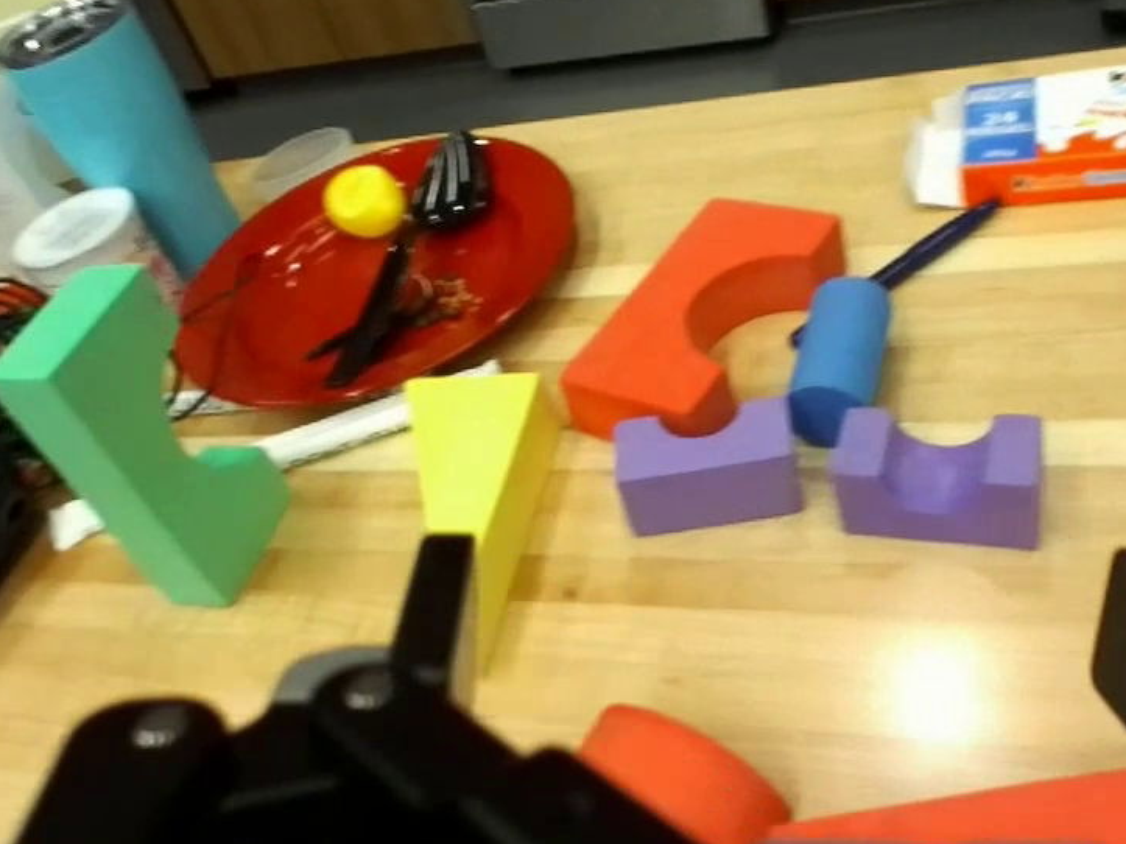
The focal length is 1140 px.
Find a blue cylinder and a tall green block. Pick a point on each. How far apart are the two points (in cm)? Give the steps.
Blue cylinder: pixel (841, 352), depth ≈ 49.9 cm
Tall green block: pixel (116, 421), depth ≈ 48.3 cm
Difference across the image ≈ 31.2 cm
Depth difference = 49.9 − 48.3 = 1.6 cm
Distance = √(difference across the image² + depth difference²) = √(31.2² + 1.6²) = 31.2 cm
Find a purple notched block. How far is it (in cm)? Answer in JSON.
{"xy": [709, 475], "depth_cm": 47.5}
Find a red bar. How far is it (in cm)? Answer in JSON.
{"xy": [1036, 813], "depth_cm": 36.6}
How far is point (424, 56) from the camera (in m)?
3.432
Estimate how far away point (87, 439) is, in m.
0.472
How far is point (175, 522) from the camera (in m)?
0.516
